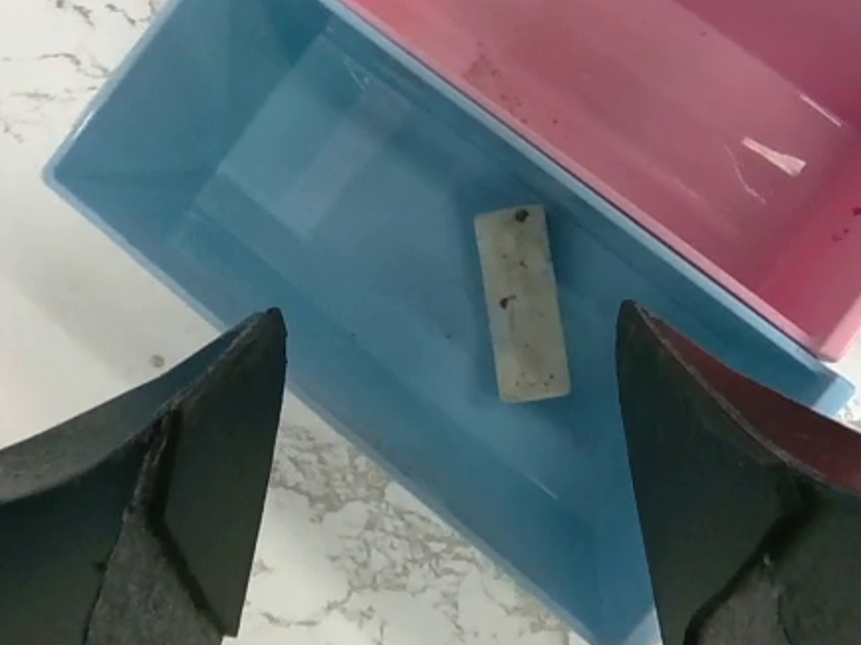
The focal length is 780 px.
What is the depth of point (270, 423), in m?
0.136
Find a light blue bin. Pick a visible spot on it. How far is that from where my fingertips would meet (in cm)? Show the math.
Where the fingertips would meet: pixel (449, 328), depth ≈ 14.9 cm
Light blue bin: pixel (268, 149), depth ≈ 24.4 cm
Forward = object depth - fingertip depth = 24.4 - 14.9 = 9.5 cm
Right of the fingertips ≈ -5.8 cm
Down from the fingertips ≈ -4.4 cm
Straight-line distance = sqrt(forward^2 + right^2 + down^2) = sqrt(9.5^2 + (-5.8)^2 + (-4.4)^2) = 12.0 cm
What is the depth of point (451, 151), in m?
0.238
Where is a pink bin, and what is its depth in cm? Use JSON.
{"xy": [778, 104], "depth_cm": 22.8}
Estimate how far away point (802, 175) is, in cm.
22.6
